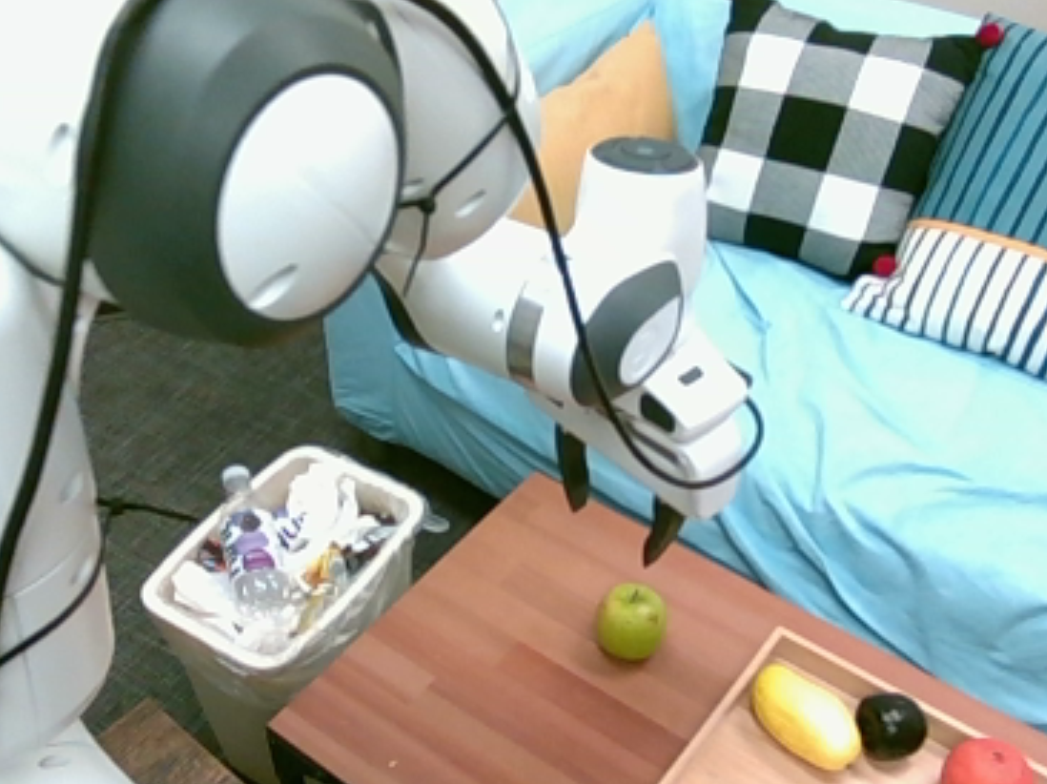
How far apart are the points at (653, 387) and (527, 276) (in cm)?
14.3
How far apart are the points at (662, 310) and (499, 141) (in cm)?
25.1
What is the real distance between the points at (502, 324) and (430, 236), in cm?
19.5
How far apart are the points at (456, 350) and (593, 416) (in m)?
0.178
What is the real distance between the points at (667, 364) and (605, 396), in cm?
10.2
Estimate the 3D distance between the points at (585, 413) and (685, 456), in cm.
11.6
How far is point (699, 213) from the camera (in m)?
0.727
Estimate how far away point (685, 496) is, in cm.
83.3
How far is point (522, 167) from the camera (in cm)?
50.5
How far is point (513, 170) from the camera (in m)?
0.500
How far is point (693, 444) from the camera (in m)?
0.790
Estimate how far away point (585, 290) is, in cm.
67.6
